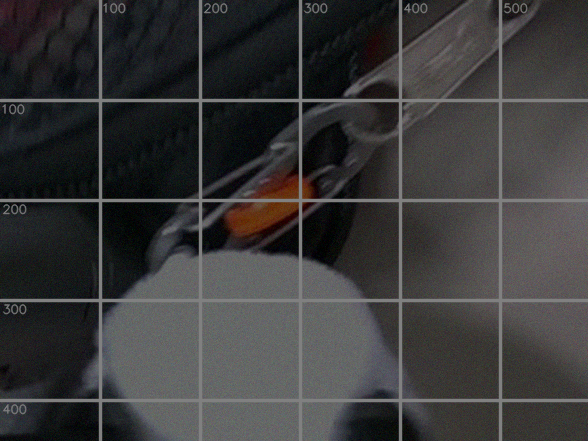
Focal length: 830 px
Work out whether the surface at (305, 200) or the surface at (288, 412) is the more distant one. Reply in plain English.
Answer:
The surface at (305, 200) sits farther back.
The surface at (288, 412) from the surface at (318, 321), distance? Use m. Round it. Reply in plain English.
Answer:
It's about 0.01 metres.
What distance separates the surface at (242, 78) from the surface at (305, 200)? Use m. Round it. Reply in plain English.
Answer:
Around 0.02 metres.
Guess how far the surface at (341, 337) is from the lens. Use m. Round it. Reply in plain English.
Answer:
Looks like 0.08 metres.
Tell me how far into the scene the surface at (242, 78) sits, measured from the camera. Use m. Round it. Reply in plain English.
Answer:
Looks like 0.11 metres.
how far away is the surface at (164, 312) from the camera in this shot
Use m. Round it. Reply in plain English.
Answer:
Close to 0.08 metres.
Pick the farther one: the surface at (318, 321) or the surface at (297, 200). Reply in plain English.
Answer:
The surface at (297, 200) is further away.
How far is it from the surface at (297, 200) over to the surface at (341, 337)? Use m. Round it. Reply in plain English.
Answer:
Somewhere around 0.04 metres.
